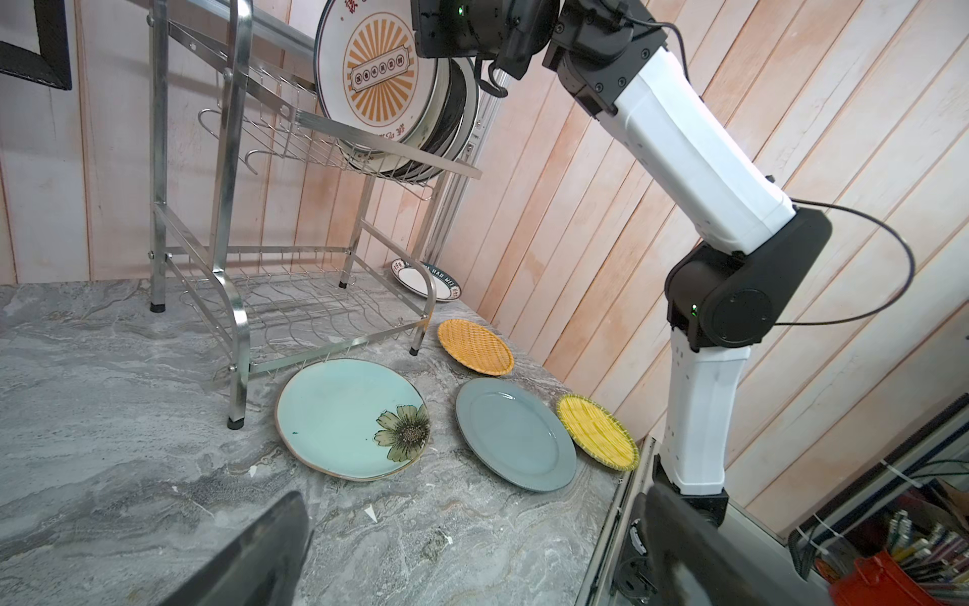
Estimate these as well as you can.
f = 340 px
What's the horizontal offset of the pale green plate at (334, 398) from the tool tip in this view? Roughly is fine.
left 19 cm
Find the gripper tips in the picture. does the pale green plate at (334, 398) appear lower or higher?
higher
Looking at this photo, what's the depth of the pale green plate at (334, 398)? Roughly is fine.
approximately 46 cm
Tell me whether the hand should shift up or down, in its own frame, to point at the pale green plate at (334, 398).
down
